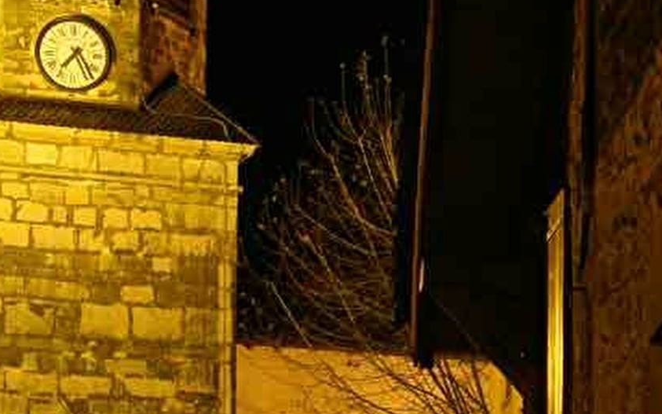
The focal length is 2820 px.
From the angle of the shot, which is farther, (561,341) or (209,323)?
(209,323)

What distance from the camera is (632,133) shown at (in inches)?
418

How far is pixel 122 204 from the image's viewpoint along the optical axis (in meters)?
26.4

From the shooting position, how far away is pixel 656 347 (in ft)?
33.4

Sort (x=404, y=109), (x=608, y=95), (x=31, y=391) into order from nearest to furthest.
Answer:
(x=608, y=95) < (x=404, y=109) < (x=31, y=391)

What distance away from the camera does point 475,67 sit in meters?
13.1

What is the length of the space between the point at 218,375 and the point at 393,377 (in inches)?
76.1

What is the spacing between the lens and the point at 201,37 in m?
27.9

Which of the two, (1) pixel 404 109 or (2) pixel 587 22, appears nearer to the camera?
(2) pixel 587 22

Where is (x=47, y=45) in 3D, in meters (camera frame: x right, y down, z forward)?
(-2.70, -1.54, 26.75)

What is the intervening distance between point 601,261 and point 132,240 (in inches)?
607

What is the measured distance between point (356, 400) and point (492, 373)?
15.2 m

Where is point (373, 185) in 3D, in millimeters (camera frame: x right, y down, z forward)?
(444, -230, 29559)

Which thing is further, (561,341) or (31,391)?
(31,391)

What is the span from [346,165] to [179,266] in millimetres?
4216

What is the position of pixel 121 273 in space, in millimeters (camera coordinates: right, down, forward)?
(-1952, 622, 26237)

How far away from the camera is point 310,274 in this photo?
29.6m

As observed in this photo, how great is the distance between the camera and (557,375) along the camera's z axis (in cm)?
1264

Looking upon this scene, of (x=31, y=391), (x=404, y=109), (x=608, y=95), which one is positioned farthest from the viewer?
(x=31, y=391)

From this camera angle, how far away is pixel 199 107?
88.8 ft

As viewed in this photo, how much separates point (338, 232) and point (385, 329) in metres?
1.15

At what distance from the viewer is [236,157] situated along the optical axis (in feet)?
87.8

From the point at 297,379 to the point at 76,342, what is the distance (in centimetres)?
849
